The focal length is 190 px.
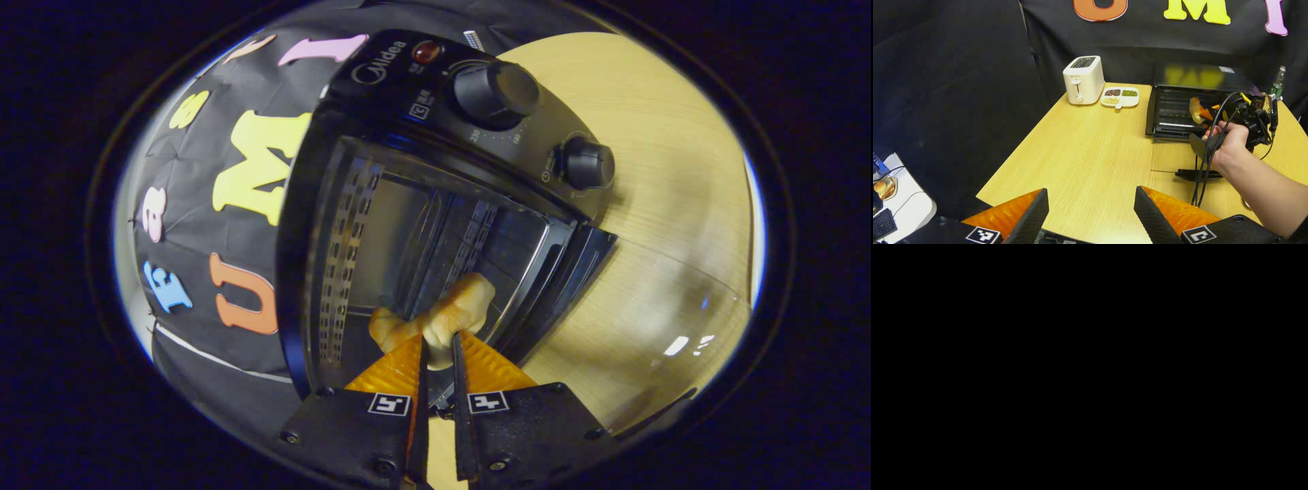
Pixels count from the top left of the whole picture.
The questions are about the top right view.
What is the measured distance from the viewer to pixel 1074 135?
1.839ft

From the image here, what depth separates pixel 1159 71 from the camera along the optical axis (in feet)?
1.65

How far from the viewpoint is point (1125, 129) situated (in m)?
0.57

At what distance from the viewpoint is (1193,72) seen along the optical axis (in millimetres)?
477

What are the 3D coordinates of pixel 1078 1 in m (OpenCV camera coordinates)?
(-0.061, -0.622, 0.697)

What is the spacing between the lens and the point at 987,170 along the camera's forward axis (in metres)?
0.77

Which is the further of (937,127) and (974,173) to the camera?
(974,173)

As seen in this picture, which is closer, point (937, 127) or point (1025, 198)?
point (1025, 198)

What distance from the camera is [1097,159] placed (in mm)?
477

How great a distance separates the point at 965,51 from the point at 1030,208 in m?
0.71

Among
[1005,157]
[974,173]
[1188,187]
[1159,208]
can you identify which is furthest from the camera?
[1005,157]

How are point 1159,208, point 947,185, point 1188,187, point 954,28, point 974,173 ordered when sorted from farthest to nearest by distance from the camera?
point 974,173 > point 947,185 > point 954,28 > point 1188,187 > point 1159,208

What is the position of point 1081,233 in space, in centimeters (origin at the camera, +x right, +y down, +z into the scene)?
(-1.8, 24.4, 30.6)

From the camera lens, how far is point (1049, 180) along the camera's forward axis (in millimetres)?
423

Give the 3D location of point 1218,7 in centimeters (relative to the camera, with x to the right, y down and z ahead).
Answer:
(58.4, -57.9, 55.3)

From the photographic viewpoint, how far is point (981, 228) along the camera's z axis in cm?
7.1

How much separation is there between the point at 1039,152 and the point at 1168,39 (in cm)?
75.1

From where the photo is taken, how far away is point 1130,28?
741 mm

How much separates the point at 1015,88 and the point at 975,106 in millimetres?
224

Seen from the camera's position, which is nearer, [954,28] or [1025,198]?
[1025,198]

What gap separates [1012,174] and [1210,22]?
39.63 inches

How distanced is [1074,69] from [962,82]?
17.02 inches

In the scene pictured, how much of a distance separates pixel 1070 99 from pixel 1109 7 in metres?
0.51
